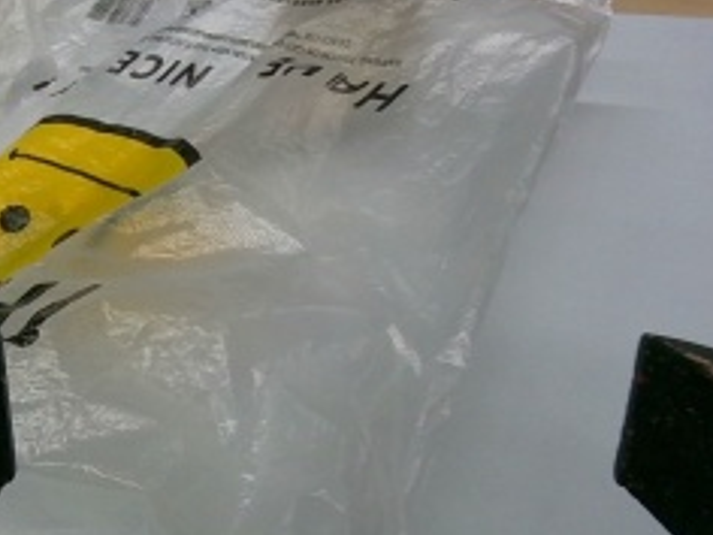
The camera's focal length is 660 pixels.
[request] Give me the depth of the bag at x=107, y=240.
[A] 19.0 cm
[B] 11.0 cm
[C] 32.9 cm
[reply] A
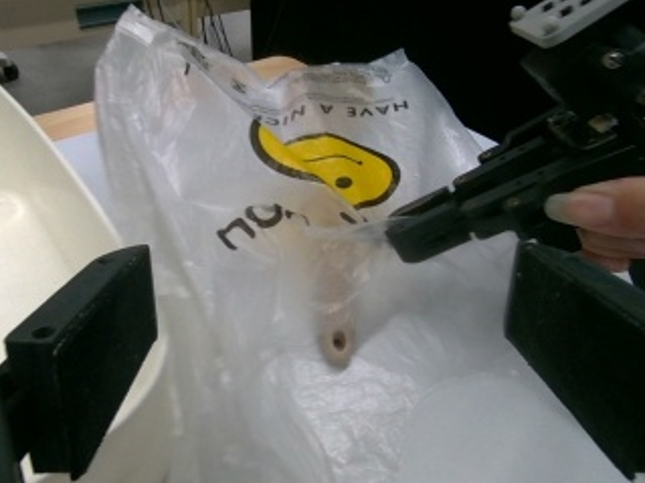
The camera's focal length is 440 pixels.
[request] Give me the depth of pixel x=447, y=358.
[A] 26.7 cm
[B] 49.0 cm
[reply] A
